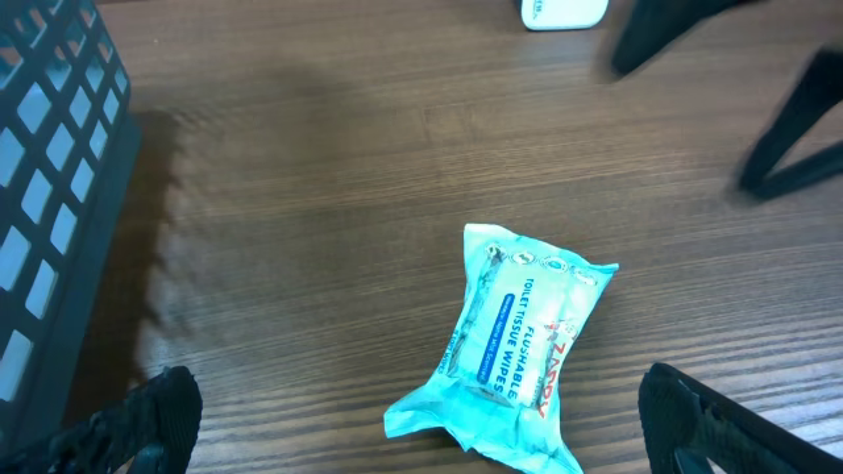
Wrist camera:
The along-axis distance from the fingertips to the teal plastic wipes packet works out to 5.5cm.
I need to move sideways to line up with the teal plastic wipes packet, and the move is 2.7cm to the right.
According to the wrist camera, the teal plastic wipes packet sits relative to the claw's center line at 6.0cm down.
